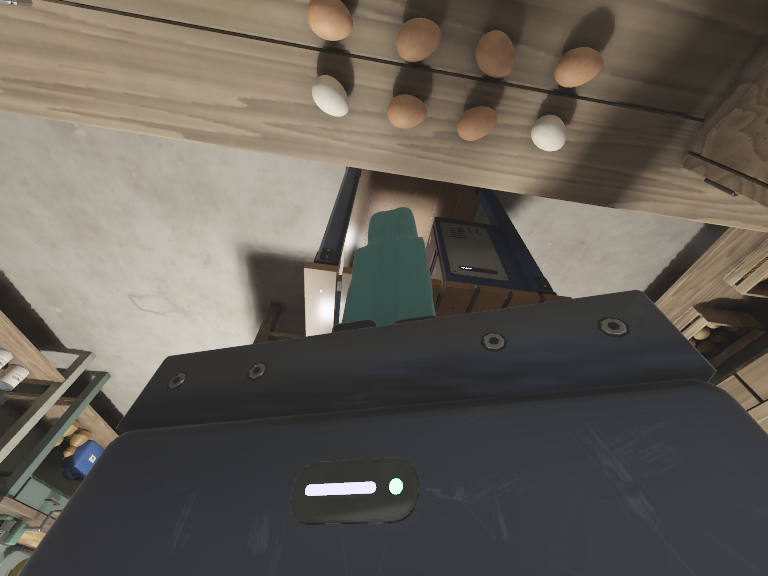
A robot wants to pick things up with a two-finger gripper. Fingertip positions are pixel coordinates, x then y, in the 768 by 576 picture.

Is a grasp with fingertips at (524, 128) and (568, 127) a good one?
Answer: Yes

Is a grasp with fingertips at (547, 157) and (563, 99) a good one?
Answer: Yes

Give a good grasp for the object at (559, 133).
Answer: [[529, 150], [562, 109]]

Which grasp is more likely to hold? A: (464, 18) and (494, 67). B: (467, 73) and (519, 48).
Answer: B

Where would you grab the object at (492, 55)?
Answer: [[468, 68], [517, 40]]

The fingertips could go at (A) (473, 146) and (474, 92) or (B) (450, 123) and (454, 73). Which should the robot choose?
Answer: A

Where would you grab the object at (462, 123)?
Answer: [[472, 143], [477, 96]]

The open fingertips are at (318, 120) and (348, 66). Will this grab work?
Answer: Yes

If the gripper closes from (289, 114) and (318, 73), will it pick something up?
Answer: No

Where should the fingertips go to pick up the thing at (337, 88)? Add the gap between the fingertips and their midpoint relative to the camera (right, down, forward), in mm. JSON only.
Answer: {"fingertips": [[323, 114], [343, 72]], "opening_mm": 61, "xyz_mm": [-72, -272, 431]}

